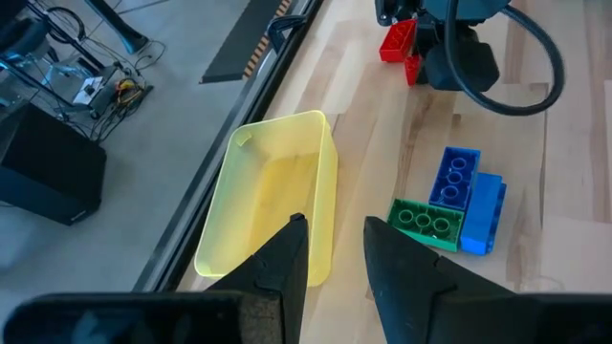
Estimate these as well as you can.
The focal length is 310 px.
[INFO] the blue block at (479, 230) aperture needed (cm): 2.7
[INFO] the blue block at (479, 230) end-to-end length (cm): 6.8
